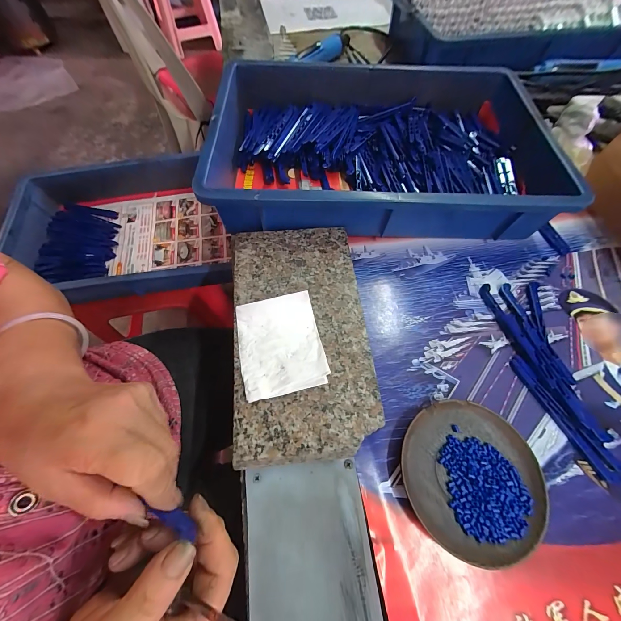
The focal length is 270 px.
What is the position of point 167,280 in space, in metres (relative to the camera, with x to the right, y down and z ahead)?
(-0.242, -0.051, 0.456)

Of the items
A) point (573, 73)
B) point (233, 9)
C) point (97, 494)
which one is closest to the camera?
point (97, 494)

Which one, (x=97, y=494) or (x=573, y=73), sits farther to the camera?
(x=573, y=73)

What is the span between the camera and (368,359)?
0.842 ft

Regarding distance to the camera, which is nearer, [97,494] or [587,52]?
[97,494]

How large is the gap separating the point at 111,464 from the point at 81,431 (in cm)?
2.4

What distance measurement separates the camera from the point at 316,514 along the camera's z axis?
0.702ft

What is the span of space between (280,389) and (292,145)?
13.59 inches

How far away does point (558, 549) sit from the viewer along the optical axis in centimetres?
21.5

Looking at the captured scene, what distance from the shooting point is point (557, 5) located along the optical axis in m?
0.559

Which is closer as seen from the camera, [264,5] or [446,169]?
[446,169]

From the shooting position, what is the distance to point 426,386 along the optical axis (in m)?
0.271

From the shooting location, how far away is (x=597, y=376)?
28.1 cm

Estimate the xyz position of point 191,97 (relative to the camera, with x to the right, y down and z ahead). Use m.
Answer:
(-0.347, -0.621, 0.782)

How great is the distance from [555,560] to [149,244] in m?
0.706

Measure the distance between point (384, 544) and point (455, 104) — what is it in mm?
604

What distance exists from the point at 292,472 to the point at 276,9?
105.6 centimetres

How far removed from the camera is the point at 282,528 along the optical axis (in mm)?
211

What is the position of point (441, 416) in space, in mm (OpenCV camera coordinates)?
(122, 98, 249)

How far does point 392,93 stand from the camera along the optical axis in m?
0.431

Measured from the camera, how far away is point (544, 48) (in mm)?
480

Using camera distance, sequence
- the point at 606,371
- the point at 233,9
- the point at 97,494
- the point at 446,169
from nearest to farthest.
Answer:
the point at 97,494
the point at 606,371
the point at 446,169
the point at 233,9

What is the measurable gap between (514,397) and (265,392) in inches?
9.74
